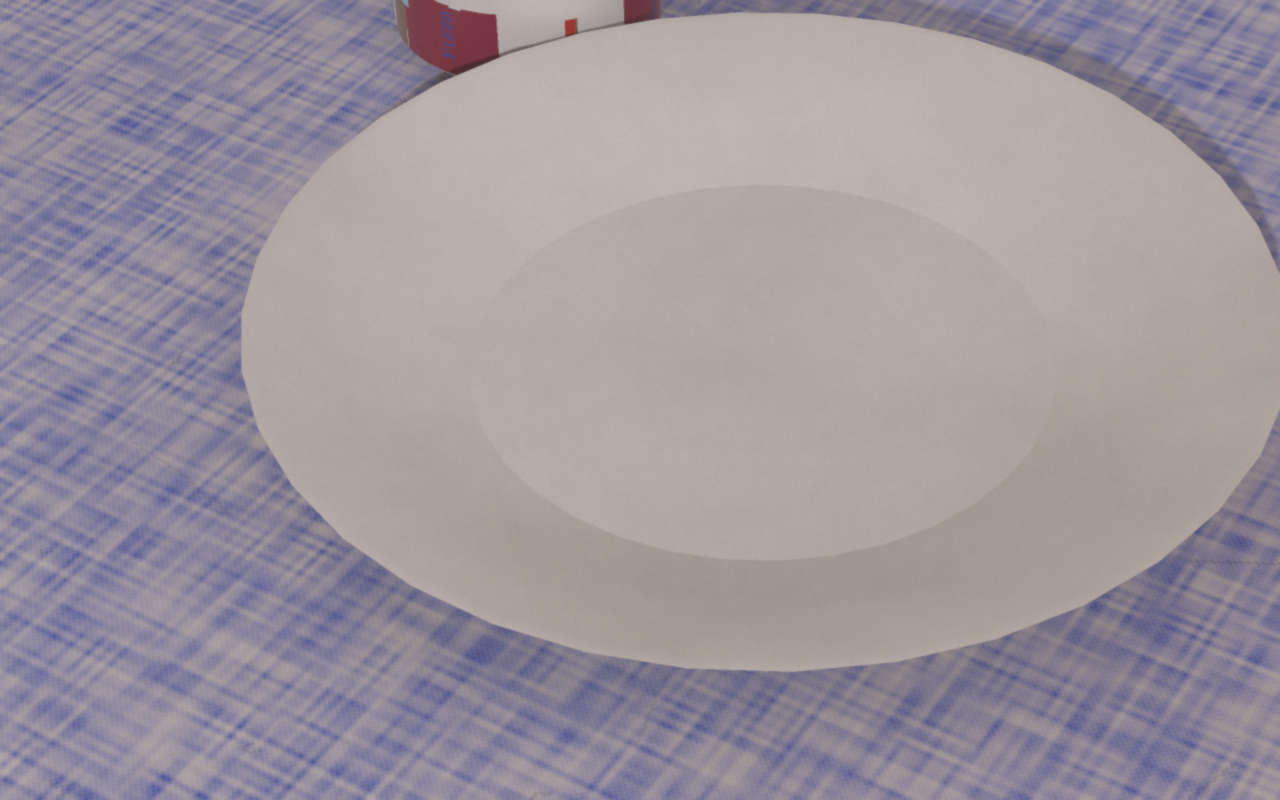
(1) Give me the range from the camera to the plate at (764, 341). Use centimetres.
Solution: ~62.7 cm
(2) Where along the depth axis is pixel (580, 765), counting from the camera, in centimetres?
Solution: ~53.9 cm
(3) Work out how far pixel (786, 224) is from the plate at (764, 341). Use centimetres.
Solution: ~4.3 cm
